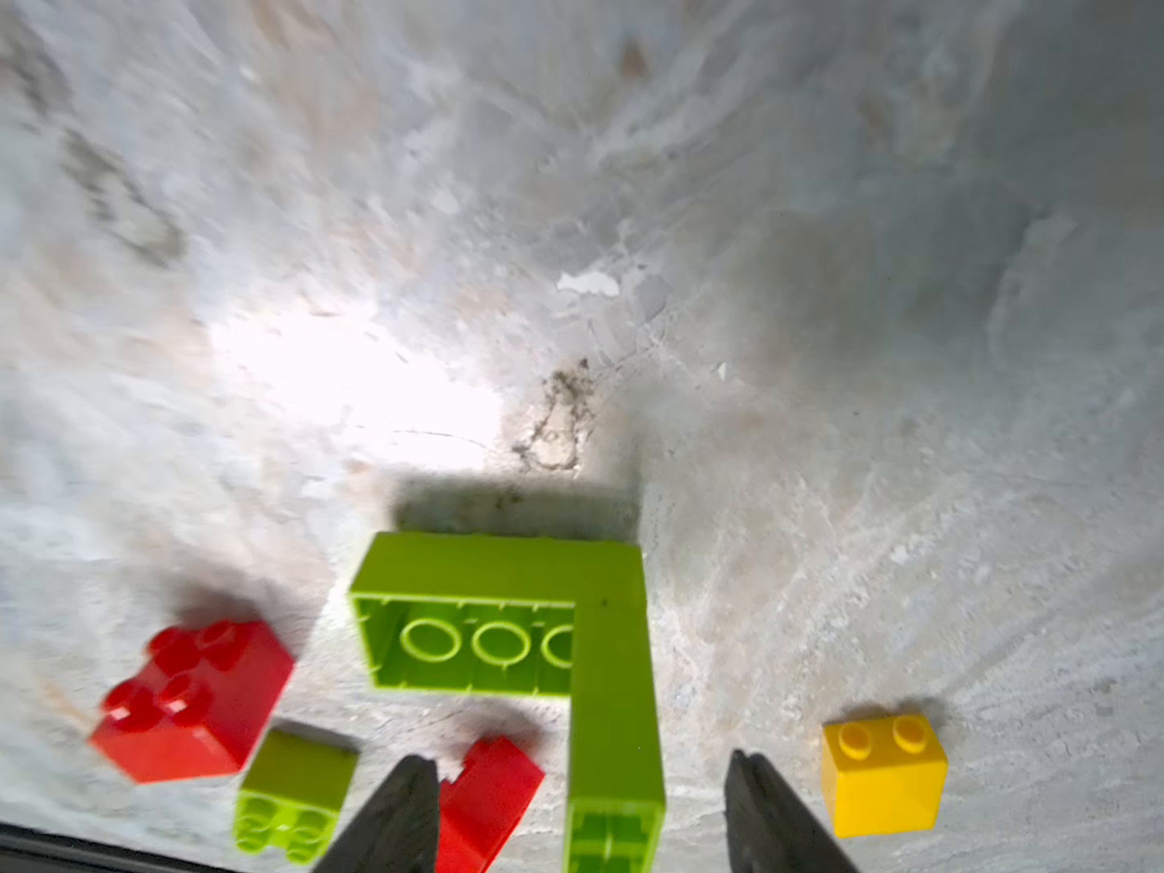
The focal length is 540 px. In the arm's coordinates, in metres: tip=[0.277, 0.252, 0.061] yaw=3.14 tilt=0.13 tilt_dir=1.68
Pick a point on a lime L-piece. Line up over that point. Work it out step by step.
Lime L-piece: pixel (608, 667)
Spot straight below the gripper: (576, 783)
Error right in the picture ≈ 0.006 m
Error up in the picture ≈ 0.011 m
Picture right, in the arm's axes = (cos(yaw), sin(yaw)) = (cos(3.14), sin(3.14)) = (-1.000, 0.002)
Picture up, in the arm's axes = (-sin(yaw), cos(yaw)) = (-0.002, -1.000)
Move = error right × picture right + error up × picture up = 0.006 × (-1.000, 0.002) + 0.011 × (-0.002, -1.000) = (-0.006, -0.011) m
Target = tip + move = (0.277, 0.252) + (-0.006, -0.011) = (0.271, 0.241) m
Distance to move = √((-0.006)² + (-0.011)²) = 0.013 m
Lined up before moving (within 0.02 m)? 0.013 < 0.02, so yes
